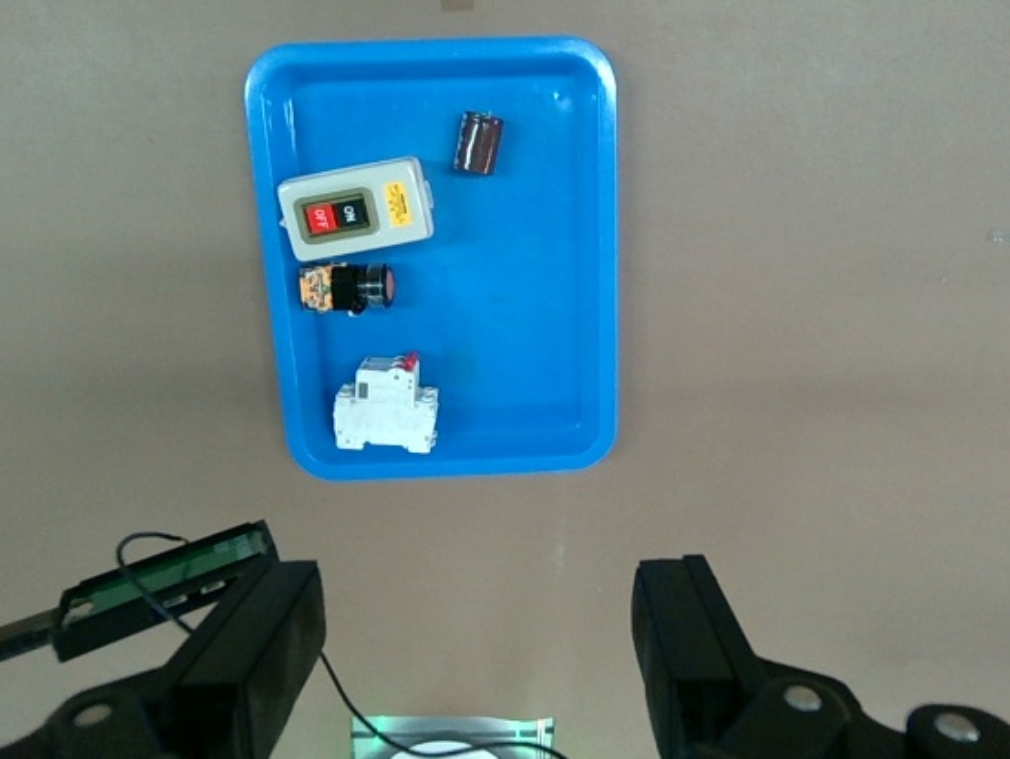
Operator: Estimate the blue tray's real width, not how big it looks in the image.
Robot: Measured across, the blue tray comes to 26.2 cm.
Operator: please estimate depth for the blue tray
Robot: The distance from the camera to the blue tray is 56.9 cm.
